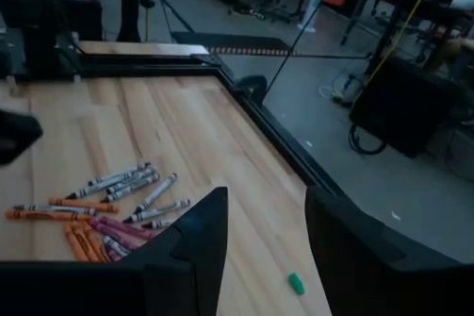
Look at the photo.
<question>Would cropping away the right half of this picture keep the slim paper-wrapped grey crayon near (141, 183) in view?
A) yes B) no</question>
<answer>A</answer>
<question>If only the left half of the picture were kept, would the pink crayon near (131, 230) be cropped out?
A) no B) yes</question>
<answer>A</answer>
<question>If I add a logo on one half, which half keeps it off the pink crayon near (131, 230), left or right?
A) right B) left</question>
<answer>A</answer>
